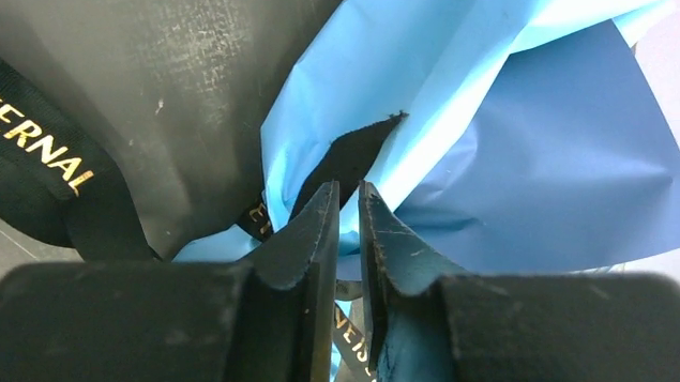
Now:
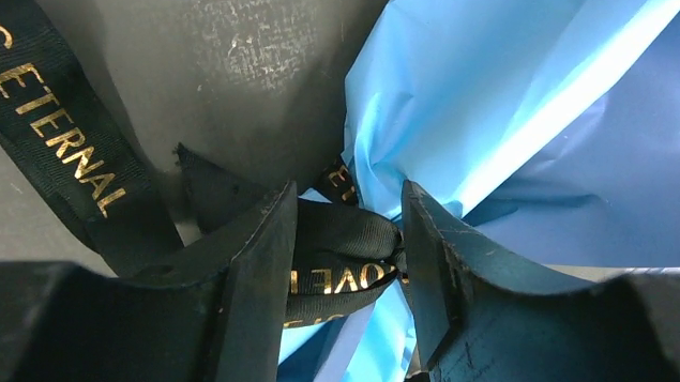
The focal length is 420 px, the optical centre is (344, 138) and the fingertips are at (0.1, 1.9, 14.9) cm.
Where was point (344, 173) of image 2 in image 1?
[262, 210]
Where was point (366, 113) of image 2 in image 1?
[279, 157]
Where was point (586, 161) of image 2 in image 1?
[466, 190]
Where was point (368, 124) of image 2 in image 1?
[281, 167]
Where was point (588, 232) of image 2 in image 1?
[472, 250]
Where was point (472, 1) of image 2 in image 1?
[359, 64]
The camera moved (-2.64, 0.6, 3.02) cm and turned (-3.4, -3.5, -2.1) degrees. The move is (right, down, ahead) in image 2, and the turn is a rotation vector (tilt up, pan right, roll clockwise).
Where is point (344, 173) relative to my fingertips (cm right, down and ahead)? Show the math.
Match in image 1: (262, 210)
Lens distortion: small
Corrected for the turn = (262, 210) rotated by (3.4, 3.5, 2.1) degrees = (287, 181)
Shift in x = 287 - 344 = -57 px
Pixels from centre = 287 - 344 = -57 px
Depth = (focal length * move right - pixels from centre * move ahead) / shift = (420 * (-2.64) - (-57) * 3.02) / (-57) = (-1108.8 - (-172.14)) / (-57) = -936.66 / (-57) = 16.4 cm
Right of the camera = (x - centre x) * depth / focal length = (344 - 344) * 16.4 / 420 = 0.0 cm
Down from the camera = (y - centre y) * depth / focal length = (173 - 138) * 16.4 / 420 = 1.4 cm
Offset = (right, down, depth) - fingertips = (0.0, 1.4, 16.4) - (0.1, 1.9, 14.9) = (-0.1, -0.5, 1.5) cm
Between the fingers? maybe
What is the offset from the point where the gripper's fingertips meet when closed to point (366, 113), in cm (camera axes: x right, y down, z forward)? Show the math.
Match in image 1: (279, 157)
Lens distortion: small
Corrected for the turn = (279, 157) rotated by (3.4, 3.5, 2.1) degrees = (305, 130)
Shift in x = 305 - 366 = -61 px
Pixels from centre = 305 - 344 = -39 px
Depth = (focal length * move right - pixels from centre * move ahead) / shift = (420 * (-2.64) - (-39) * 3.02) / (-61) = (-1108.8 - (-117.78)) / (-61) = -991.02 / (-61) = 16.2 cm
Right of the camera = (x - centre x) * depth / focal length = (366 - 344) * 16.2 / 420 = 0.8 cm
Down from the camera = (y - centre y) * depth / focal length = (113 - 138) * 16.2 / 420 = -1.0 cm
Offset = (right, down, depth) - fingertips = (0.8, -1.0, 16.2) - (0.1, 1.9, 14.9) = (0.7, -2.9, 1.3) cm
Between the fingers? no
